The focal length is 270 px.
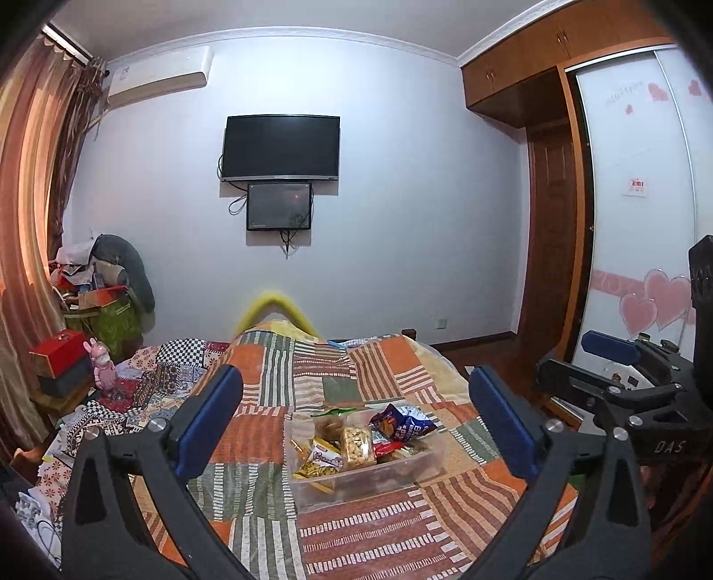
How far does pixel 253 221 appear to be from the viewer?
1527 millimetres

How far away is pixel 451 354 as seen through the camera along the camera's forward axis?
2114 millimetres

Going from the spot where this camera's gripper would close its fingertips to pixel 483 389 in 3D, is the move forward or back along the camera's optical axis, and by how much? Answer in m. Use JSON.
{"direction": "back", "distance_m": 0.027}

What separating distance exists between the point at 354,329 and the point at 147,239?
1593 millimetres

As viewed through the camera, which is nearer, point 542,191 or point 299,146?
point 299,146

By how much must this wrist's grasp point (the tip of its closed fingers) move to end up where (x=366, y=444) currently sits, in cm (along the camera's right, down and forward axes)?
(1.3, 20.3, 24.0)

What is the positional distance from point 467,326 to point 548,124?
196.7 cm

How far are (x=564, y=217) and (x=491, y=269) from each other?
31.48 inches

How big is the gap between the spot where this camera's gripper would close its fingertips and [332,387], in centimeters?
67.4

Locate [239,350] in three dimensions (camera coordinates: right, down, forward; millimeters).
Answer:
(-405, 210, 860)

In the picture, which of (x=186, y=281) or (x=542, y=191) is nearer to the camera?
(x=186, y=281)

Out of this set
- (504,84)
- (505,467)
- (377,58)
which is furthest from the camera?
(377,58)

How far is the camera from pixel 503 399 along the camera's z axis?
9.0cm

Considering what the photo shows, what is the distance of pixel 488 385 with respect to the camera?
0.331ft

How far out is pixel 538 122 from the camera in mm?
1667

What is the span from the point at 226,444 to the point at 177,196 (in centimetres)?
161.9

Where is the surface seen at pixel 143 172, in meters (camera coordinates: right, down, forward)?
(-1.441, -0.781, 1.300)

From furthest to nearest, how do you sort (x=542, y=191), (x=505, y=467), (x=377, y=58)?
1. (x=542, y=191)
2. (x=377, y=58)
3. (x=505, y=467)

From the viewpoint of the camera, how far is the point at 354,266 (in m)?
1.830

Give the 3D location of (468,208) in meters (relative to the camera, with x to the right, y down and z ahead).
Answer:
(0.872, -0.630, 1.974)

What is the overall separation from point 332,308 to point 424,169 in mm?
1193

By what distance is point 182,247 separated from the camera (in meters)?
1.495

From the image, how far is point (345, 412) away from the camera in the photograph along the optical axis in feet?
1.410

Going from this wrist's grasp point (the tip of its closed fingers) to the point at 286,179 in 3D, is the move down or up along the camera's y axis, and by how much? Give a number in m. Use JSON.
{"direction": "up", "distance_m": 0.699}

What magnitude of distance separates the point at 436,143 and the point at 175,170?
73.30 inches

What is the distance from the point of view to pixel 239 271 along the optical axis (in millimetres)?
1632
